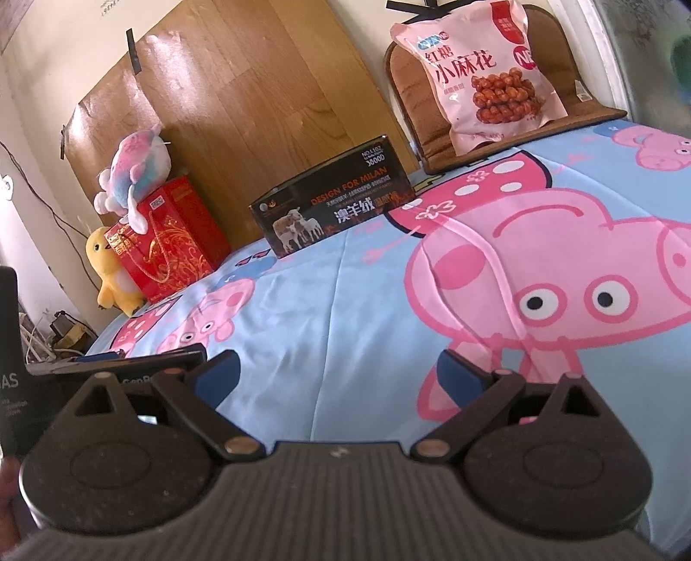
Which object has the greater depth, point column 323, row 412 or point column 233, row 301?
Point column 233, row 301

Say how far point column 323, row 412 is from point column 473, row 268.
13.6 centimeters

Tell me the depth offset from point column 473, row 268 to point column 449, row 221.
6.9 centimeters

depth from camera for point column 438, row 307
19.6 centimeters

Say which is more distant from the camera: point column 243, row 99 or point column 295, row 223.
Point column 243, row 99

